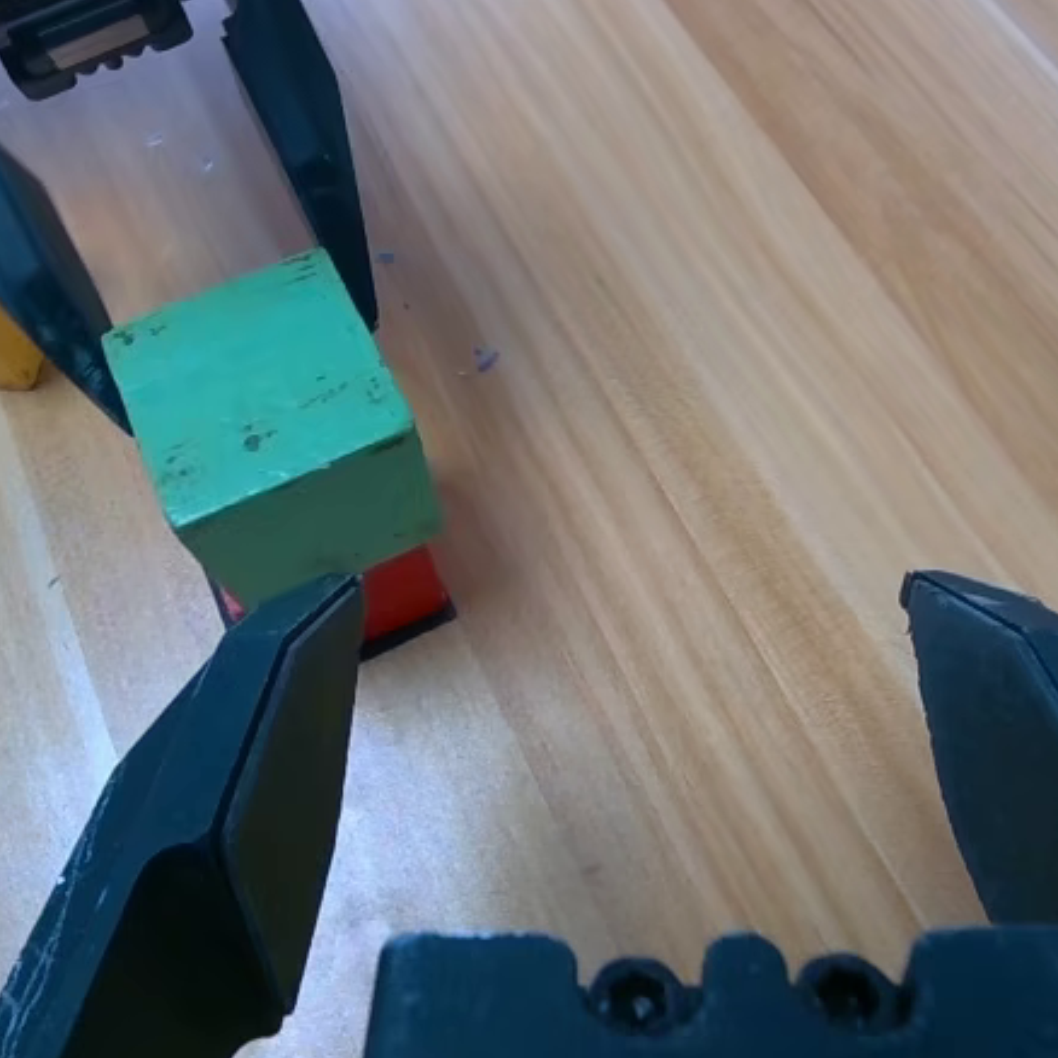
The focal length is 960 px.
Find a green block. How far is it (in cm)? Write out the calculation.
Position in the image: (271, 416)
Opposite edges: (152, 483), (397, 386)
Apparent size = √((397 − 152)² + (483 − 386)²) = 264 px
Physical size ≈ 3.9 cm
Distance = focal length × physical size ÷ apparent size = 960 × 3.9 ÷ 264 = 14.2 cm
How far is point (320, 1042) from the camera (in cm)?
18.6
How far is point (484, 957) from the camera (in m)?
0.060
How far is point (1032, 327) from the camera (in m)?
0.243
